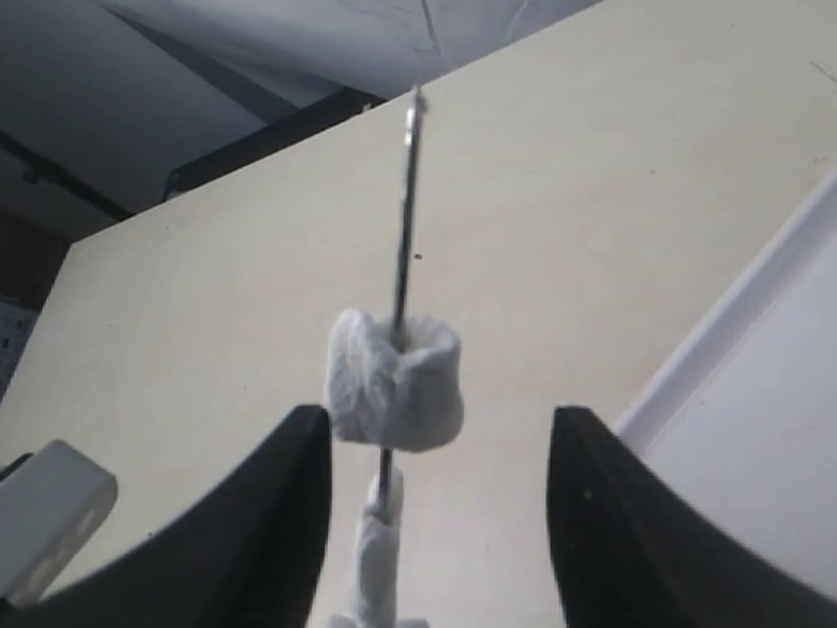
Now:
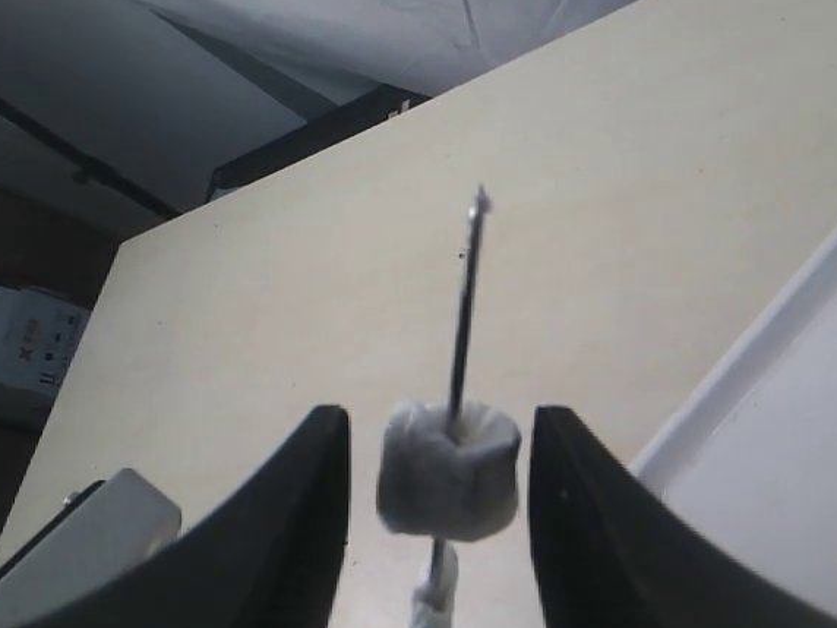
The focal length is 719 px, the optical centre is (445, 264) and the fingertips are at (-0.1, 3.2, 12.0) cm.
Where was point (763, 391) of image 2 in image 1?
[709, 389]
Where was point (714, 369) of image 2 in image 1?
[665, 365]
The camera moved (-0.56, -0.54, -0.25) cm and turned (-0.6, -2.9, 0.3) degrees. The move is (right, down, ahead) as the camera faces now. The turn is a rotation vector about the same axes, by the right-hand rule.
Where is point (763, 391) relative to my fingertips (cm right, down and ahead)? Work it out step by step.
Match in image 1: (709, 389)
Lens distortion: small, but the shift is too small to rely on once the turn is undone
Estimated depth ≈ 33.5 cm
Right of the camera ≈ 14.7 cm
Down from the camera ≈ 5.8 cm
Offset = (right, down, depth) - fingertips = (14.7, 5.8, 33.5) - (-0.1, 3.2, 12.0) = (14.8, 2.6, 21.5) cm
Between the fingers? no
